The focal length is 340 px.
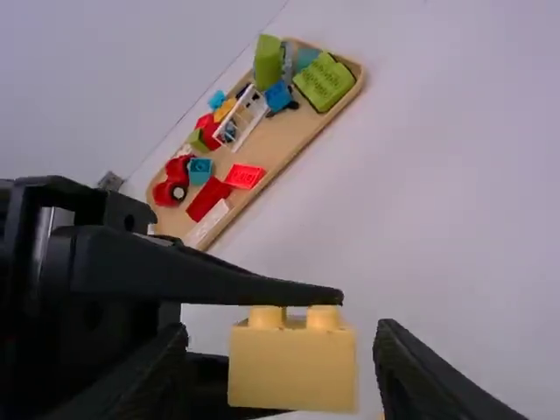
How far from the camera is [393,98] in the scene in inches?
14.72

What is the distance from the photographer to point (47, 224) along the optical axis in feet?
0.352

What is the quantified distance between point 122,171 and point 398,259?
679 millimetres

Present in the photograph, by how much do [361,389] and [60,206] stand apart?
0.230 metres

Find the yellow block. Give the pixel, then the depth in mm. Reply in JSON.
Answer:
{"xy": [293, 368], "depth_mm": 88}

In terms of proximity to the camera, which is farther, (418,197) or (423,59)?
(423,59)

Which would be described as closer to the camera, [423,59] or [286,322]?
[286,322]

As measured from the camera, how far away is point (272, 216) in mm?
403

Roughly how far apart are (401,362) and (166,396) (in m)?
0.055

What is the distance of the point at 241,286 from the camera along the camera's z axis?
10.3 cm

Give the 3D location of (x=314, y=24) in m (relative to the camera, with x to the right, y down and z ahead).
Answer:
(0.056, -0.320, 0.573)

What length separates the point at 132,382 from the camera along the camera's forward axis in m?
0.062

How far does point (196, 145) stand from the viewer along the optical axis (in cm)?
56.8

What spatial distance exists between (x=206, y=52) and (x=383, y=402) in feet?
2.405

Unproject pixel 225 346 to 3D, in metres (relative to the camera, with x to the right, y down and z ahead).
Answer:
(-0.057, 0.136, 0.351)

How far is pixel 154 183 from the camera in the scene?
0.647m

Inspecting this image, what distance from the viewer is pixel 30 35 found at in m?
0.579

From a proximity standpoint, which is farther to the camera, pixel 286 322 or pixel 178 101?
pixel 178 101
